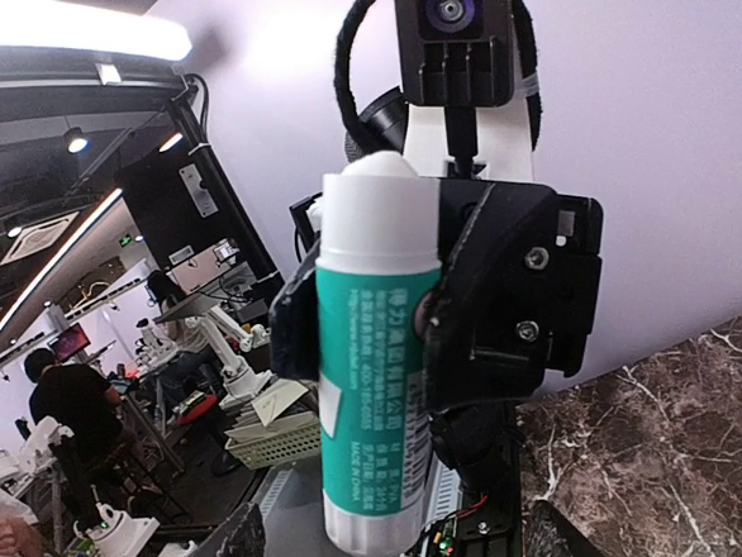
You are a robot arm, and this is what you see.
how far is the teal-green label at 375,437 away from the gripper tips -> Approximately 0.032 m.
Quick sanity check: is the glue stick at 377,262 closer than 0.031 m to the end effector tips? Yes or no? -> no
